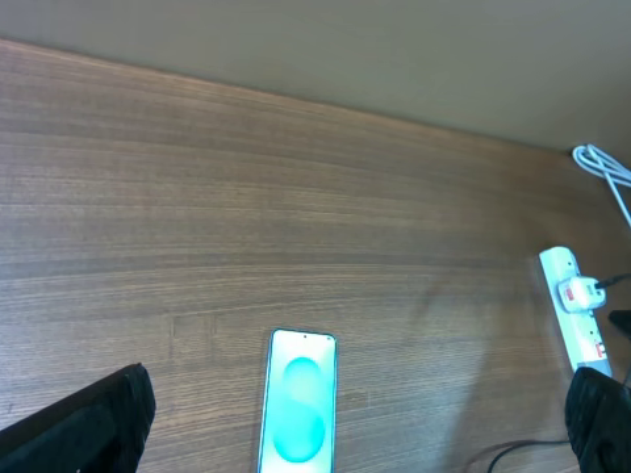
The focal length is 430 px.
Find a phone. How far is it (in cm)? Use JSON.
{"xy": [300, 401], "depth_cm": 40.7}
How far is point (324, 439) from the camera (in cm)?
40.4
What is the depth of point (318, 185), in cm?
52.3
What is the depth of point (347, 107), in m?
0.599
